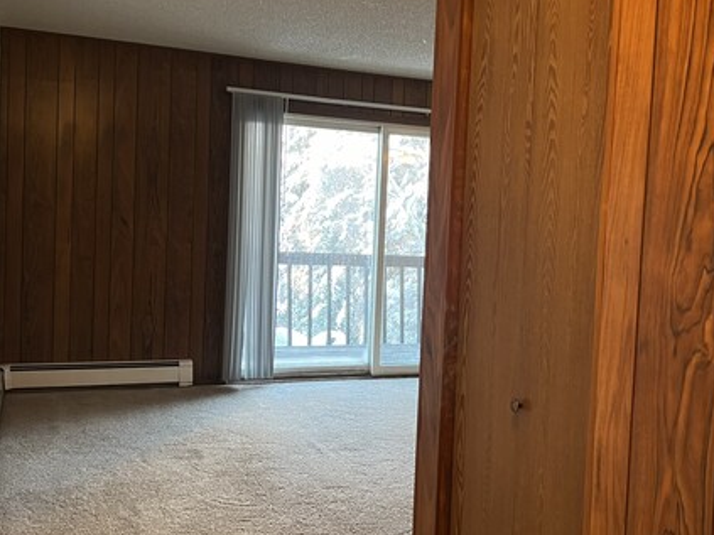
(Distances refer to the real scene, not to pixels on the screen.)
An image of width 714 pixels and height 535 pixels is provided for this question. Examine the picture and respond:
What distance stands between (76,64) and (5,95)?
0.46 meters

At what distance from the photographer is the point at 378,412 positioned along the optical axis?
15.0 feet

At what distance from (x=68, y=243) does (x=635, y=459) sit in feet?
14.6

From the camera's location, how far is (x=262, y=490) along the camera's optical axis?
314 cm

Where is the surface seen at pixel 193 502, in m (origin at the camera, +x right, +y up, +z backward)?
(-0.65, -0.93, -2.99)

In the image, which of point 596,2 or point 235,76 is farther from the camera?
point 235,76

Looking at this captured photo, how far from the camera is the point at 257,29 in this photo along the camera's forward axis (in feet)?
14.5

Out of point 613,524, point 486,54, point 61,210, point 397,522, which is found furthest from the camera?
point 61,210

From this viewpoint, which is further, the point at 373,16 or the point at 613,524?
the point at 373,16

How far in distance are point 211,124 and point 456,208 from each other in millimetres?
3913

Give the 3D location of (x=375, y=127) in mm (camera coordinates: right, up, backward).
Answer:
(139, 1034, -5536)

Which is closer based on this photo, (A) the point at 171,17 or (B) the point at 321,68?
(A) the point at 171,17

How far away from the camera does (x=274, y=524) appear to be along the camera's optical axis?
2.78 m

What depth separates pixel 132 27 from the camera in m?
4.50

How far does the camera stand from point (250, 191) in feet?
16.8

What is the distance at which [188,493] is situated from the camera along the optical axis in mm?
3086

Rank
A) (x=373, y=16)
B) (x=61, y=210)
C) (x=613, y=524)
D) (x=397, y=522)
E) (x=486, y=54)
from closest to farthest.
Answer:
(x=613, y=524) < (x=486, y=54) < (x=397, y=522) < (x=373, y=16) < (x=61, y=210)

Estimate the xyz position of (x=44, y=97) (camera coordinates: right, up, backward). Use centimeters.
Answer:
(-193, 106, -472)

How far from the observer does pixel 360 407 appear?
184 inches

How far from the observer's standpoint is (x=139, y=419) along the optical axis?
13.9 feet

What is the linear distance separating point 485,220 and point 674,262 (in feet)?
1.63

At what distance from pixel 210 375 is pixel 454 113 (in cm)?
408

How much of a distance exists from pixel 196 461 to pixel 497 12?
107 inches
